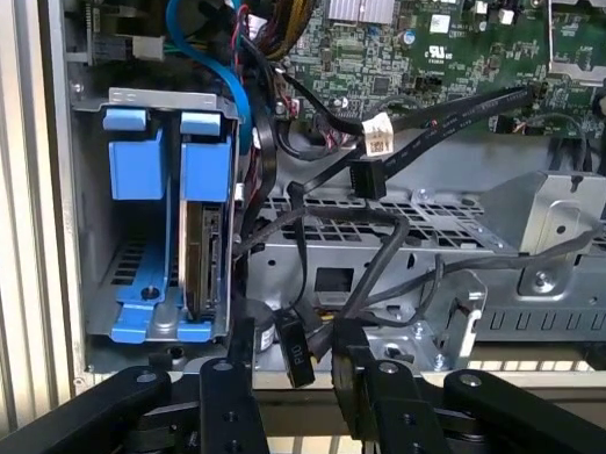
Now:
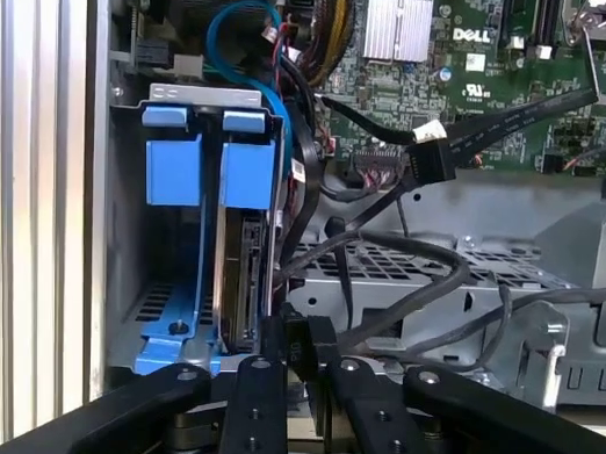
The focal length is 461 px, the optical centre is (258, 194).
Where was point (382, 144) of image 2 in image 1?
[344, 107]
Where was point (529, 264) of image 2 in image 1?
[474, 218]
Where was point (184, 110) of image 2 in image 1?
[142, 113]
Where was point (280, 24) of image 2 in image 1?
[239, 7]
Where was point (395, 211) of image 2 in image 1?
hidden
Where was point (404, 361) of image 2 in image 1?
[351, 313]
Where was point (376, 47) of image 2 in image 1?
[341, 8]
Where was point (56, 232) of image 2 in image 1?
[30, 188]
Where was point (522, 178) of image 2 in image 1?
[476, 136]
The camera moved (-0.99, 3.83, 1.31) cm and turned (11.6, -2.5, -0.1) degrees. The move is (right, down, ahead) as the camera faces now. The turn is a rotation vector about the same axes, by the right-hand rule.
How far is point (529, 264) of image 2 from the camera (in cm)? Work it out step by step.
Same point in image 1: (474, 218)
Lens distortion: small
Without the rotation = (474, 218) rotated by (-11.6, 2.5, 0.1) degrees = (507, 316)
Shift in y = 316 - 264 = 52 px
Pixels from centre = 316 - 194 = 122 px
Depth = (focal length * move down - pixels from centre * move ahead) / shift = (461 * 3.83 - 122 * 1.31) / 52 = (1765.63 - 159.82) / 52 = 1605.81 / 52 = 30.9 cm
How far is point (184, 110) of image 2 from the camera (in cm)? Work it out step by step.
Same point in image 1: (142, 113)
Lens distortion: small
Without the rotation = (142, 113) rotated by (-11.6, 2.5, 0.1) degrees = (165, 207)
Shift in y = 207 - 110 = 97 px
Pixels from centre = 207 - 194 = 13 px
Depth = (focal length * move down - pixels from centre * move ahead) / shift = (461 * 3.83 - 13 * 1.31) / 97 = (1765.63 - 17.03) / 97 = 1748.6 / 97 = 18.0 cm
